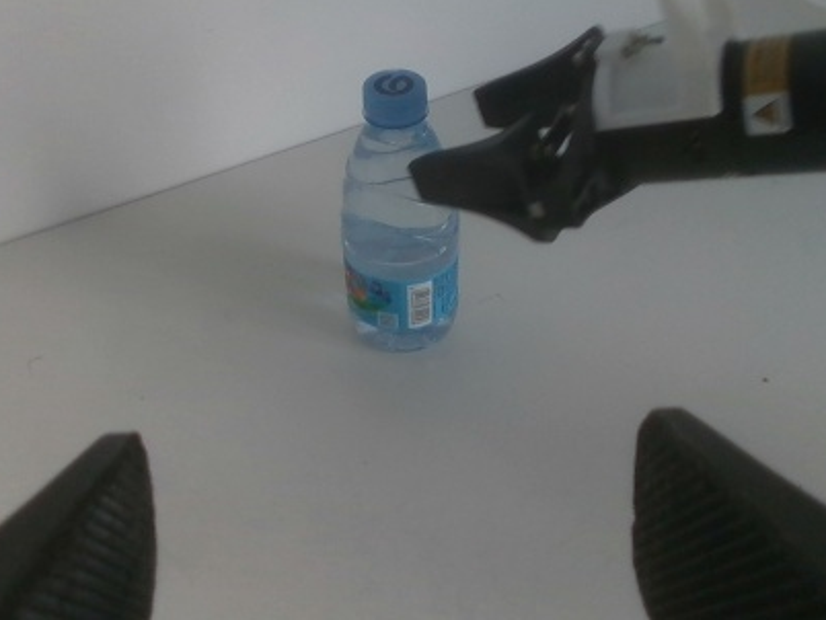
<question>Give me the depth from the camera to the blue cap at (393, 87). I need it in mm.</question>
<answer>455 mm</answer>
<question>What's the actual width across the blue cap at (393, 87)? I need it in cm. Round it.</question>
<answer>3 cm</answer>
